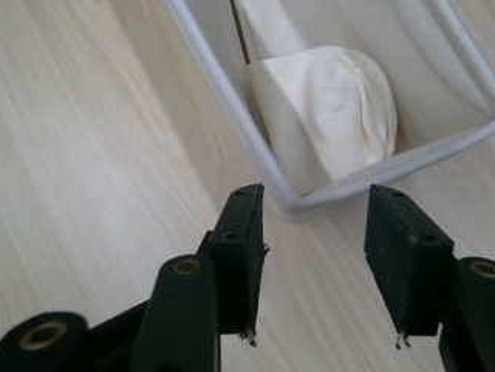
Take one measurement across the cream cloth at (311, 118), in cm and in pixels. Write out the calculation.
Real size ≈ 7.7 cm
Endpoints: (268, 133), (392, 93)
Size in the image = sqrt((392 - 268)^2 + (133 - 93)^2) = 130 px
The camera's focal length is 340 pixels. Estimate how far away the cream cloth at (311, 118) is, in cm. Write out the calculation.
Distance = focal length * real size / size in the image = 340 * 7.7 / 130 = 20.1 cm
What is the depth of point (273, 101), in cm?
20.0
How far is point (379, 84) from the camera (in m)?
0.198
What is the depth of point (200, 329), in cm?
5.3
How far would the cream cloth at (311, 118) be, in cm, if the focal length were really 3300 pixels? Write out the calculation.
Distance = focal length * real size / size in the image = 3300 * 7.7 / 130 = 195.5 cm
